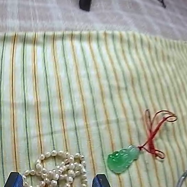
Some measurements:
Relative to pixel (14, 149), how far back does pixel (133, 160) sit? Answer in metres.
0.029 m
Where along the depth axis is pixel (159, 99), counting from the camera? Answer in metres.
0.206 m
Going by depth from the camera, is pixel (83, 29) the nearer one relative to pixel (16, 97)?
No
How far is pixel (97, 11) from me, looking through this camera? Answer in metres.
0.252 m
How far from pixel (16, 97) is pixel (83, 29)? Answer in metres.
0.110 m
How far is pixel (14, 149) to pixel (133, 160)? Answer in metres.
0.093 m
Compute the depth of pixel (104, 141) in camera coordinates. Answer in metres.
0.160 m
